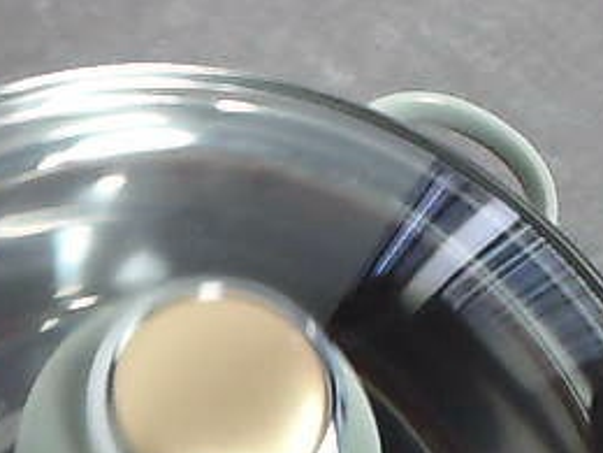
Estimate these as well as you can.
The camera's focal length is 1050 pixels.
Of point (x=420, y=8) and point (x=314, y=177), the lower depth value goes to point (x=314, y=177).
Of point (x=249, y=363) and point (x=80, y=112), the lower depth value goes to point (x=249, y=363).
Of point (x=172, y=15) and point (x=474, y=340), the lower depth value goes to point (x=474, y=340).
Seen from the camera, point (x=511, y=293) lies at a depth of 0.29 m.
The actual distance between point (x=420, y=8) and point (x=511, y=293) is close to 0.27 m.
